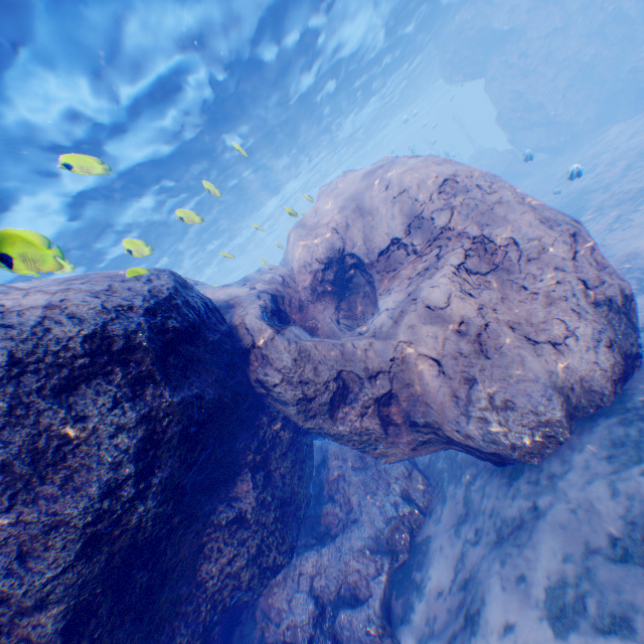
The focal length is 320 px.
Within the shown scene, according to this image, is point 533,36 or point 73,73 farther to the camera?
point 533,36

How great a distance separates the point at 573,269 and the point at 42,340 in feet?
22.3

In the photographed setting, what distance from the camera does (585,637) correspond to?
2688 millimetres

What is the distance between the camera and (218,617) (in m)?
4.35

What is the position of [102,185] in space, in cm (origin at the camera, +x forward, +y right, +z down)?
(1206, -824, -511)

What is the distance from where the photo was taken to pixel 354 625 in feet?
17.3

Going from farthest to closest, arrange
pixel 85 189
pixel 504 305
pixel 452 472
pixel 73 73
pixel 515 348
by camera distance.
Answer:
1. pixel 85 189
2. pixel 73 73
3. pixel 452 472
4. pixel 504 305
5. pixel 515 348

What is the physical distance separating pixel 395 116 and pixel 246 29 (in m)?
34.6

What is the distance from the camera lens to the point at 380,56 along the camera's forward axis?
20.3 metres

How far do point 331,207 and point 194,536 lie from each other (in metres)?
6.74

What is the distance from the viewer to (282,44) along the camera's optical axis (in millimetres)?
12477

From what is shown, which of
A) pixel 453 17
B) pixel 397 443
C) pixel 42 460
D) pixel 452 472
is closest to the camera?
pixel 42 460

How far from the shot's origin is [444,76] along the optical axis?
87.2ft

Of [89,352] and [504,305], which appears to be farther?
[504,305]

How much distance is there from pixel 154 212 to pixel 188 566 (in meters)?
16.9

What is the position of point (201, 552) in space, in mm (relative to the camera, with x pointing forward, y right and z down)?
(4348, -1624, 3118)

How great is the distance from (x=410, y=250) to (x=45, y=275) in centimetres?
1642

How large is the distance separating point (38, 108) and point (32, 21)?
2.09 meters

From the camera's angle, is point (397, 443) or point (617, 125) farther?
point (617, 125)

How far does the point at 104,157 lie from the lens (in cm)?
1091

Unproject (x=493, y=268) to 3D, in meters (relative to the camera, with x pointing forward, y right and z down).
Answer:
(5.43, 2.89, -0.91)

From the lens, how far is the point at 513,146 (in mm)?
25391

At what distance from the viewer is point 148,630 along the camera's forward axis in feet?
11.8
